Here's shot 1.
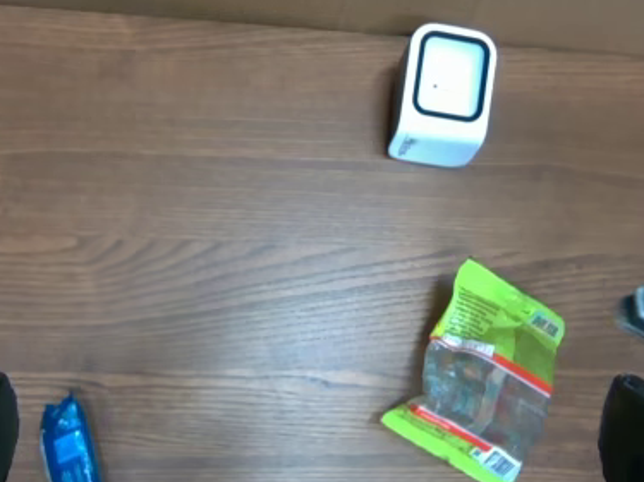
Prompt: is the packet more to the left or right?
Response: Right.

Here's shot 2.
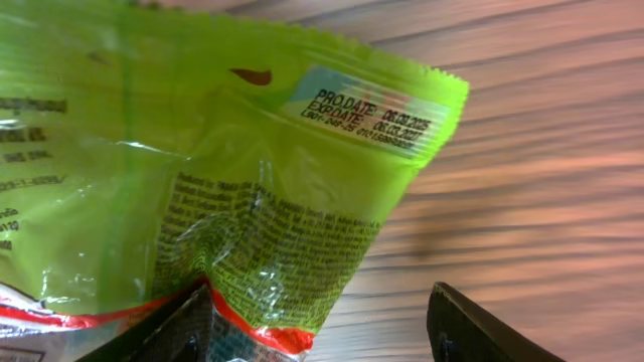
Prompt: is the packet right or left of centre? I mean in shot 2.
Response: Left.

